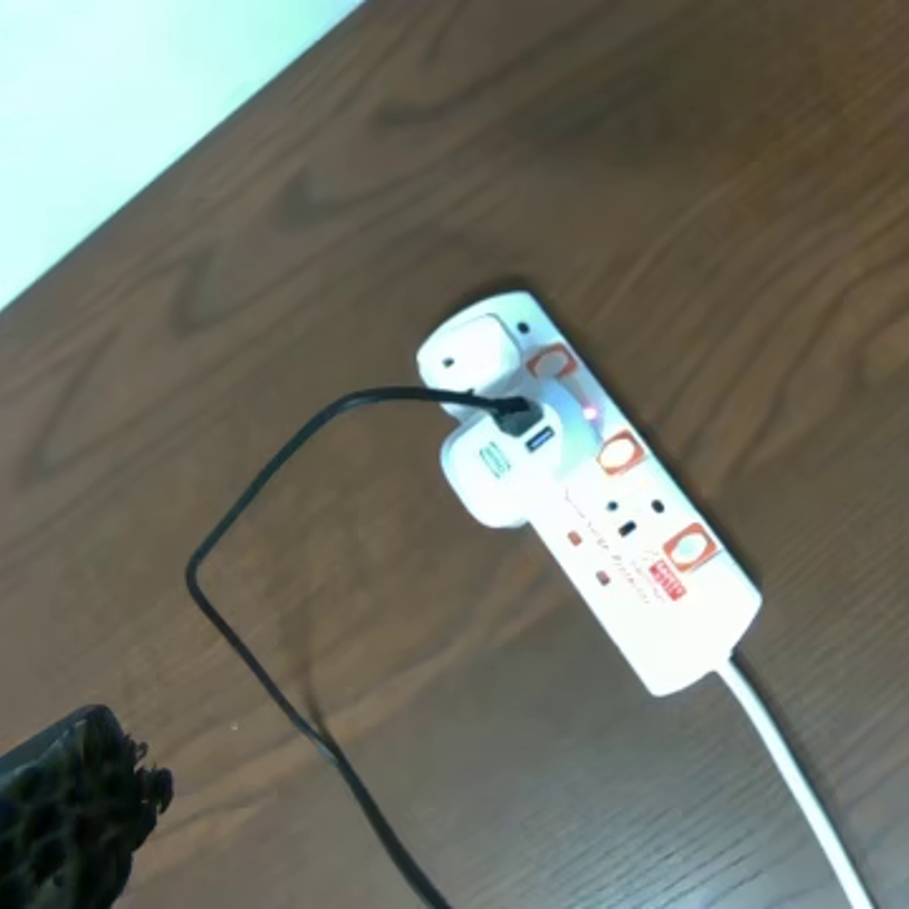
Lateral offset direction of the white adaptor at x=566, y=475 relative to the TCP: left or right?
Right.
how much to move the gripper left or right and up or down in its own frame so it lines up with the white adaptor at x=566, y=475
2.2 cm to the right, 8.9 cm down.
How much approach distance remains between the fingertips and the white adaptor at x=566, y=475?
25.3 cm.
